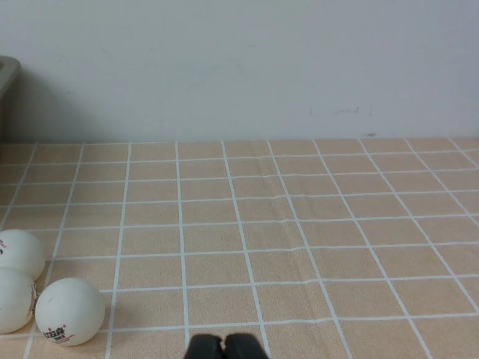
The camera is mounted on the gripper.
Question: Would a ruler show the smooth round white ball at [71, 304] as wider than 2.7 inches?
Answer: No.

